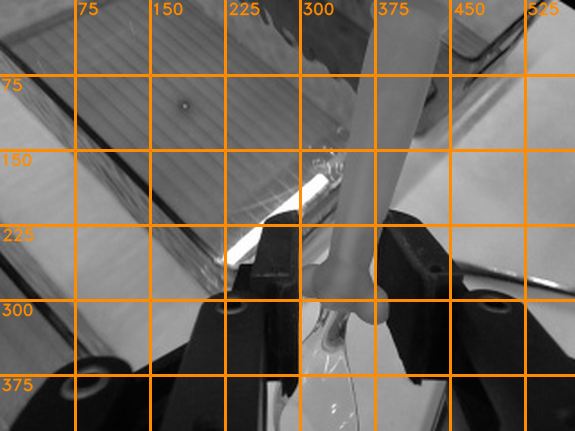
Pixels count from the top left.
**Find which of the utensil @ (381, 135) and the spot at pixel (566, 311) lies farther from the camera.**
the spot at pixel (566, 311)

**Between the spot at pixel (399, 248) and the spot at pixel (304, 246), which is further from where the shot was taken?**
the spot at pixel (304, 246)

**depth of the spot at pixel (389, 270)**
3.4 inches

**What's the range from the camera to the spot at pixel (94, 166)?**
8.6 inches

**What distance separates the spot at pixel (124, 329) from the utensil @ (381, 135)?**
7.1 inches

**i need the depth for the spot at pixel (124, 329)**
8.1 inches

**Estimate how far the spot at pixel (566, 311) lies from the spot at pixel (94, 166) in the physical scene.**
11.8 inches

